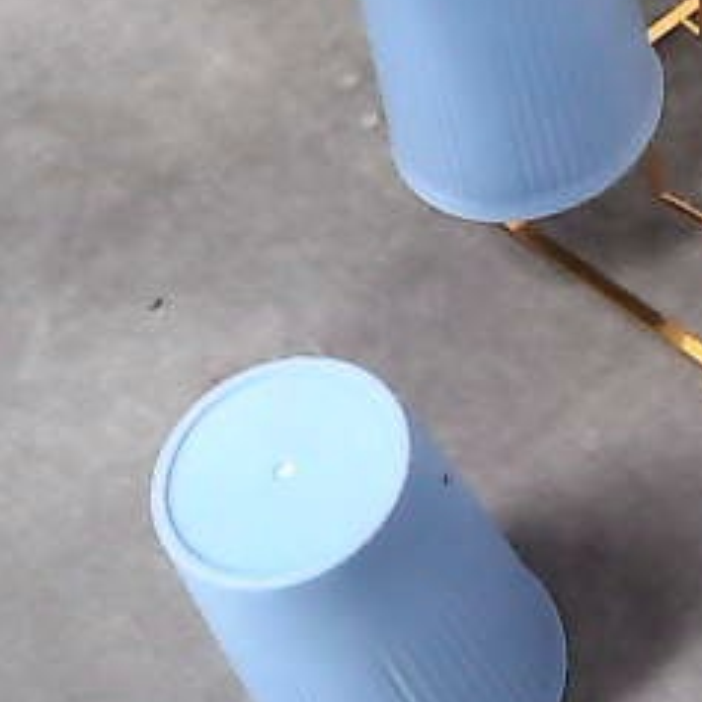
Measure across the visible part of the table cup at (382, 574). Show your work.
Real span ≈ 6.5 cm
Endpoints: (228, 664), (487, 514)
Span in the image = √((487 - 228)² + (664 - 514)²) = 299 px
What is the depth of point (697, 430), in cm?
37.8
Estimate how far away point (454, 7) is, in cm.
31.3
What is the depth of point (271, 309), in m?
0.439
